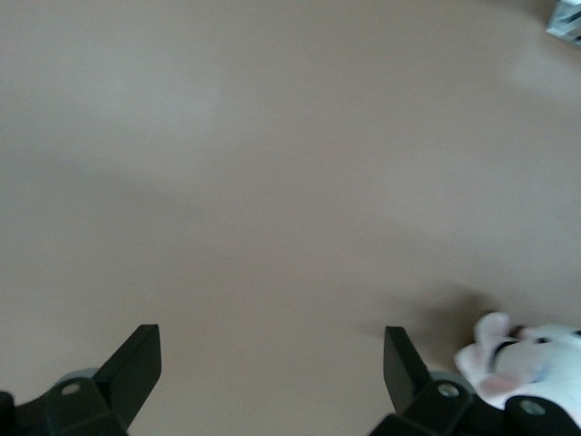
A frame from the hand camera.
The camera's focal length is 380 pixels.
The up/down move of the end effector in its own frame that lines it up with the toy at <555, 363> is 0.115 meters down.
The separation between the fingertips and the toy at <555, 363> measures 0.359 meters.
